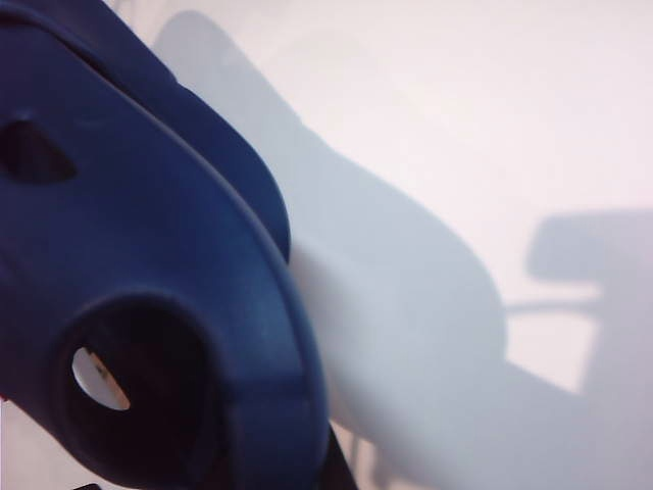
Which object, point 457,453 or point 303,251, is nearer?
point 457,453

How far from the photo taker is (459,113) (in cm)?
21.8

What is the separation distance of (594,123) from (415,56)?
9.8cm

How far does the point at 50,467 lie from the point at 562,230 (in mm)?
435

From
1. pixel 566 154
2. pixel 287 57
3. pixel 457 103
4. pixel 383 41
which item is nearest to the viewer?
pixel 566 154

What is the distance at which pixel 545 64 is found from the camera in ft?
0.646

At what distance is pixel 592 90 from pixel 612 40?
0.069ft

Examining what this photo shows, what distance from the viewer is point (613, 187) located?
17.2 cm

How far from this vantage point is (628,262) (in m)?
0.164

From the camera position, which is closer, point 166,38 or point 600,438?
point 600,438

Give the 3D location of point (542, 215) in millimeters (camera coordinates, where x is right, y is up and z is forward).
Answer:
(84, 11, 185)

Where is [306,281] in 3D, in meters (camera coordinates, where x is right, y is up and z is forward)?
(-0.014, -0.021, 0.256)

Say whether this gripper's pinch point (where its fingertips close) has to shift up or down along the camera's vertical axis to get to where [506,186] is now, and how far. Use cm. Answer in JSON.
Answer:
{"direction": "up", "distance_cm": 6.1}

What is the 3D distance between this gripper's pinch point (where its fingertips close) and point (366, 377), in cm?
12.9

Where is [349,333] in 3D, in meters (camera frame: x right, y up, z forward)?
(0.009, -0.045, 0.231)

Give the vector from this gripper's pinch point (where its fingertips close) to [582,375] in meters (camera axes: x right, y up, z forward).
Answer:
(0.097, -0.009, 0.070)

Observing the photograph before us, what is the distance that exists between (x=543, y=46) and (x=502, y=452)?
167 millimetres

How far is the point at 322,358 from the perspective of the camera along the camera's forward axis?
238mm

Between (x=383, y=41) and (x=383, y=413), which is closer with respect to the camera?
(x=383, y=413)

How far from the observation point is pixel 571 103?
0.187m

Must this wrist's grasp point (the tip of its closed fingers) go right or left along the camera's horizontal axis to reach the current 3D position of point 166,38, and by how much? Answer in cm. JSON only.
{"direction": "left", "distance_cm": 13.9}

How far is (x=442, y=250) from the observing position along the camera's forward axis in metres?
0.209

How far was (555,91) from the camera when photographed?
192mm

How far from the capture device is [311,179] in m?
0.270

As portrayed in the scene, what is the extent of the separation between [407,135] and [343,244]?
0.065 metres

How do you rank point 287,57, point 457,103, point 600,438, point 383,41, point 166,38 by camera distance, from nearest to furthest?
point 600,438 → point 457,103 → point 383,41 → point 287,57 → point 166,38

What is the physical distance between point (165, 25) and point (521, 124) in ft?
1.167
